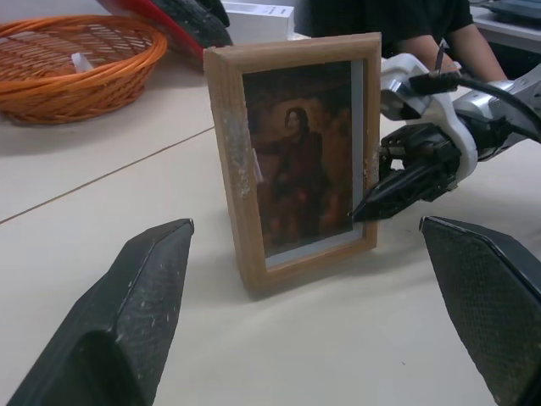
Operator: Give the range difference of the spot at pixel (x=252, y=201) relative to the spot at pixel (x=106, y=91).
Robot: I'd say -6.7 in.
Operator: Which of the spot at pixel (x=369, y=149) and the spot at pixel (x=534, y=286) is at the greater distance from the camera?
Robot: the spot at pixel (x=369, y=149)
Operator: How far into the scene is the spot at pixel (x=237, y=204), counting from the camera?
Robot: Its depth is about 8.7 in.
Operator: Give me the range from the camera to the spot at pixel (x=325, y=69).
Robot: Approximately 8.2 in.
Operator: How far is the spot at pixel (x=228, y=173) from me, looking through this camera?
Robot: The spot at pixel (x=228, y=173) sits about 8.4 in away.
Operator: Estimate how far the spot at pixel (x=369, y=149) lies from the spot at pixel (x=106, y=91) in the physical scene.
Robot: Best guess: 12.5 in.
